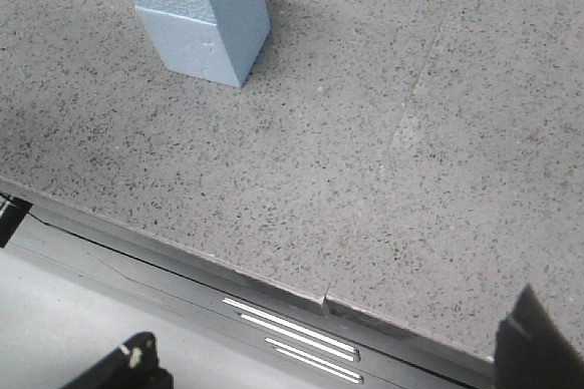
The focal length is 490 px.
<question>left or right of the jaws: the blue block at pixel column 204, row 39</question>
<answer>left</answer>
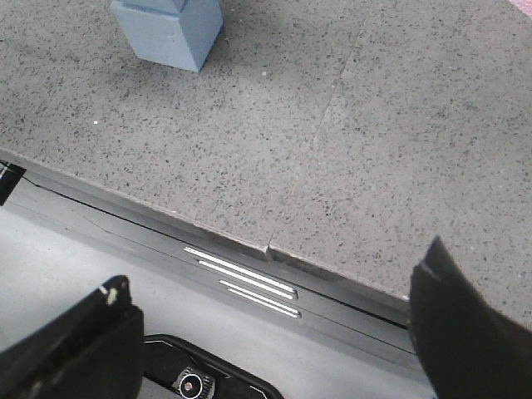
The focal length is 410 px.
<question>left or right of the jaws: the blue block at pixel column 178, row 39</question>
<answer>left</answer>
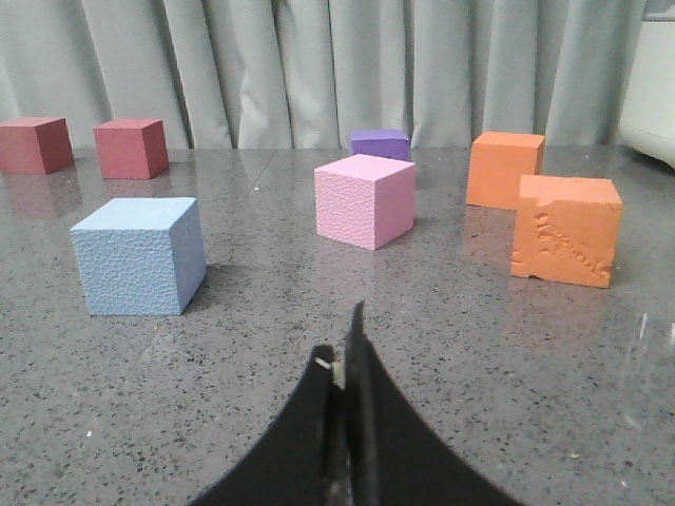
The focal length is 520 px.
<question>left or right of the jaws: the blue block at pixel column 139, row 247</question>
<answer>left</answer>
